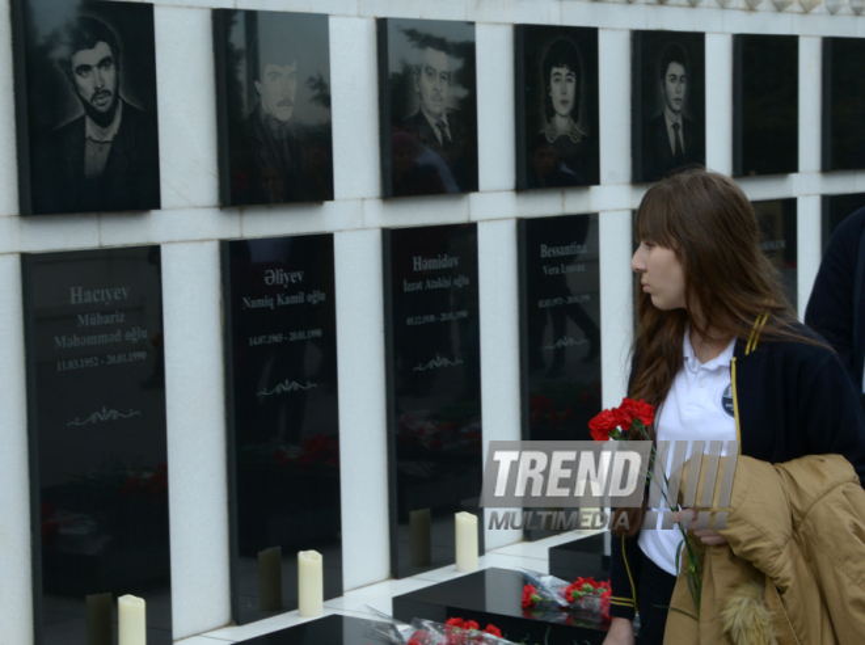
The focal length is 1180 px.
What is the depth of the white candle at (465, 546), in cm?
764.5
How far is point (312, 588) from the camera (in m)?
6.758
